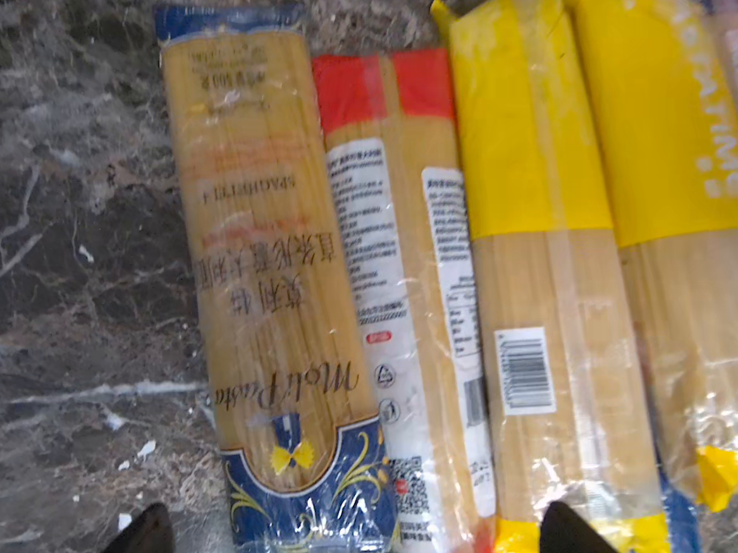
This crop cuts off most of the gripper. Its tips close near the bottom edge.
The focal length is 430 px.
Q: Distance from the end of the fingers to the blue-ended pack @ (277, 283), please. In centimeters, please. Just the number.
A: 11.8
